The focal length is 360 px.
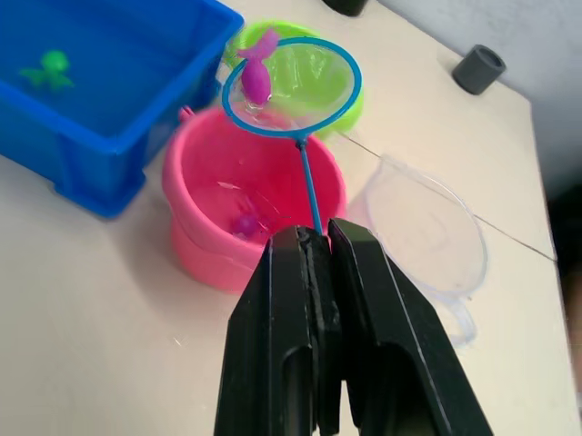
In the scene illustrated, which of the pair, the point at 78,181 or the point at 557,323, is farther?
the point at 557,323

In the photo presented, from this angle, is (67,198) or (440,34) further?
(440,34)

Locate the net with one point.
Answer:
(294, 86)

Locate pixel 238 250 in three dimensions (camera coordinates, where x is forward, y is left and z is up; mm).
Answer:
(178, 26, -18)

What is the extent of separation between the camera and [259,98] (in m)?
0.20

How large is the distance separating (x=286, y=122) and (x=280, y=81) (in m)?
0.03

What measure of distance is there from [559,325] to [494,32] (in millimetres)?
519

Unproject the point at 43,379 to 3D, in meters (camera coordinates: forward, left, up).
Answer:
(0.188, 0.132, -0.088)

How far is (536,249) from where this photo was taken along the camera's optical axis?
0.44 m

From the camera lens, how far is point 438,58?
0.61 m

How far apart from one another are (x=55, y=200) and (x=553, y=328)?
478mm

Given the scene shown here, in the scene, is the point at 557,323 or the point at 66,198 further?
the point at 557,323

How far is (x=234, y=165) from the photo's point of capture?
0.849 ft

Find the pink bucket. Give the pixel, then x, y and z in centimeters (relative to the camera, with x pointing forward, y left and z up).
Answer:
(219,209), at (26.3, 5.3, 0.4)

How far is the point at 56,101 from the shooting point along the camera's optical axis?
0.26 meters

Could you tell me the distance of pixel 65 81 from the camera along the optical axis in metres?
0.27

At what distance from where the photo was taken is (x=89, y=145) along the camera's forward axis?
18.4 cm

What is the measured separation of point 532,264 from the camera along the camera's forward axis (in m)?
0.42

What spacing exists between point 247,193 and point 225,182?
20 mm
